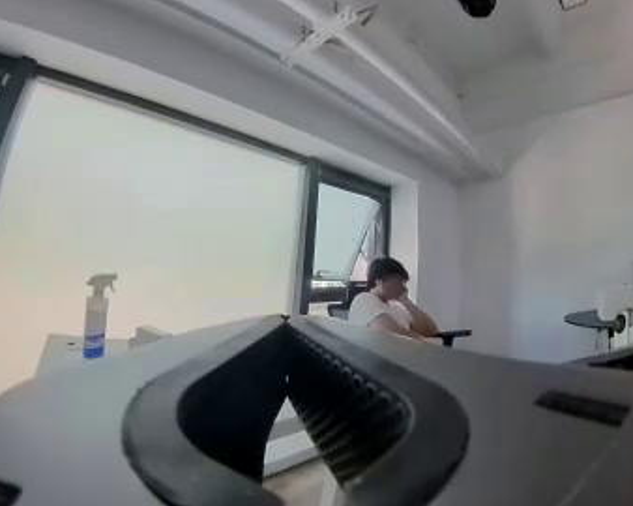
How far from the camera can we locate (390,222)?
228.1 centimetres

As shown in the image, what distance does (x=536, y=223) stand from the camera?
87.60 inches

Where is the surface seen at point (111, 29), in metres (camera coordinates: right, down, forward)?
(-0.773, -0.798, 0.671)

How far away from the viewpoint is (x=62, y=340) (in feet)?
2.284

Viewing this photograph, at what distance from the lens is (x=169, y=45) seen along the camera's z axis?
0.835m

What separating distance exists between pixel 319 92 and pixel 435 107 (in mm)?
664

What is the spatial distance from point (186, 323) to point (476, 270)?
249.1 cm

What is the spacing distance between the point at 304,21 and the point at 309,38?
8.9 cm

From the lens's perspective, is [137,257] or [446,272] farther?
[446,272]

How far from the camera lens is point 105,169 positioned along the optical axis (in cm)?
101.8

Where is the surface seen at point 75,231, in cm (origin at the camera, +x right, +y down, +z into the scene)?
(-101.4, -3.7, 96.8)

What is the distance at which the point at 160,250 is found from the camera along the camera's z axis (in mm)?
1229

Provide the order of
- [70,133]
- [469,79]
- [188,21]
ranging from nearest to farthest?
1. [188,21]
2. [70,133]
3. [469,79]

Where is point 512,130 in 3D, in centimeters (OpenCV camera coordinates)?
(194.0, -107.7, 230.0)

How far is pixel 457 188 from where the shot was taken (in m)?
2.704

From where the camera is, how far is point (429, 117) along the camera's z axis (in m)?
1.585

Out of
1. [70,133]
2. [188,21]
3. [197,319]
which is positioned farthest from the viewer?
[197,319]

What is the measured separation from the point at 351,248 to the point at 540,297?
1.738 m

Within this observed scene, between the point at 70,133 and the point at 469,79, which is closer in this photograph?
the point at 70,133

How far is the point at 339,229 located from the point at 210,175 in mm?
1086

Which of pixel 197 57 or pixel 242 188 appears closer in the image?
pixel 197 57

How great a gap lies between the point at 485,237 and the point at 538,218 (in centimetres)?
50.6

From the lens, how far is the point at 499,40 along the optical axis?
6.185ft
